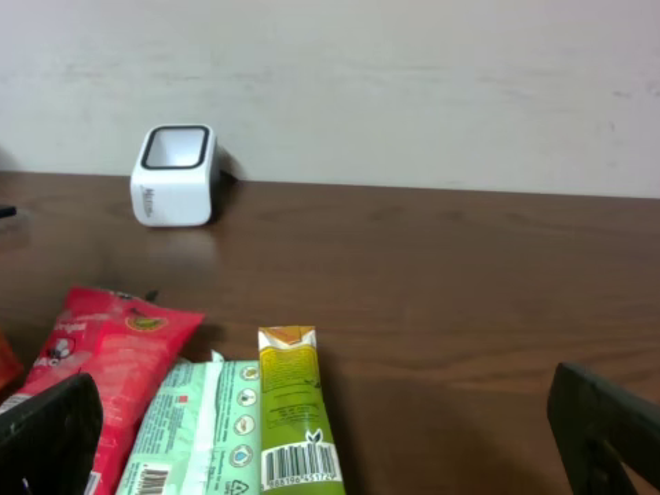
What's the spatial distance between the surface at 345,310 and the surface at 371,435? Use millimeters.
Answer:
124 millimeters
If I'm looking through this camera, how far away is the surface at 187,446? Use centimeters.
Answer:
24.6 centimeters
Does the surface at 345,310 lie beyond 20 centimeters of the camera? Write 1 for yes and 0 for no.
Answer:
1
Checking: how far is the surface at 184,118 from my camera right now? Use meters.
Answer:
0.596 meters
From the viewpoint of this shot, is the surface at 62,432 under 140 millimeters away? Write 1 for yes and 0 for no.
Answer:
1
